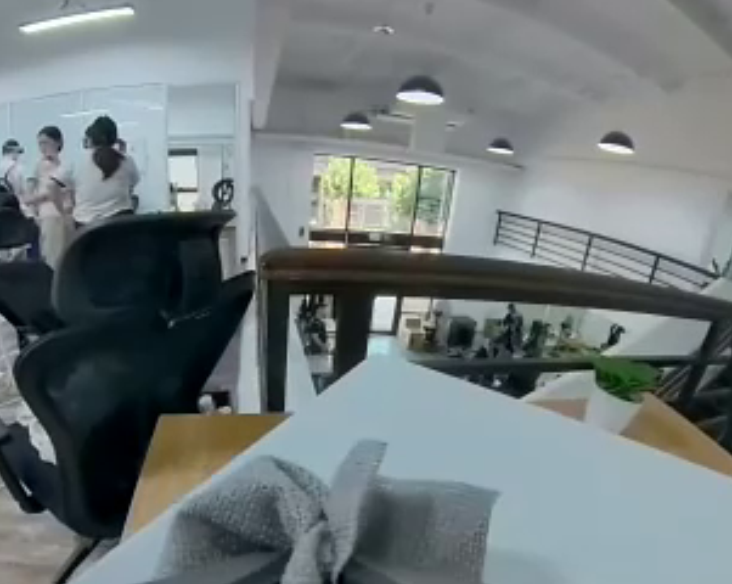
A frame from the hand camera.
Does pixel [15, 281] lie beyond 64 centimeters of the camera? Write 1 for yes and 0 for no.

1

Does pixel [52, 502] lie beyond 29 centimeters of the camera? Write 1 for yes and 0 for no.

1

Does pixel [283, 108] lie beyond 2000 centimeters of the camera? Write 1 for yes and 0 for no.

0

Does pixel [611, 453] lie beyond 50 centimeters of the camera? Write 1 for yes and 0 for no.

0

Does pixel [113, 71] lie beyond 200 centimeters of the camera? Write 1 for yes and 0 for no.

1

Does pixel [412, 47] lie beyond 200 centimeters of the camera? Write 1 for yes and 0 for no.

1

